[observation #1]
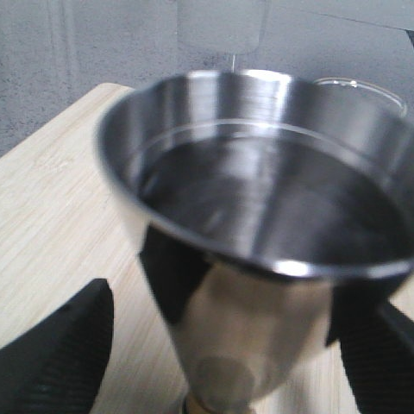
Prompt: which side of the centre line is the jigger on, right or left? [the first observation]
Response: right

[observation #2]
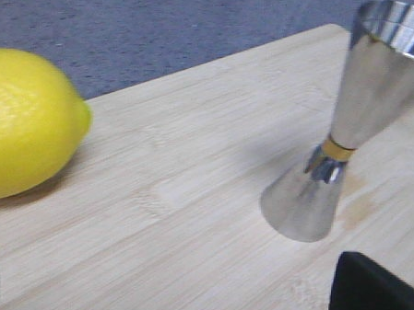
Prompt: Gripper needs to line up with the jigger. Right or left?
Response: right

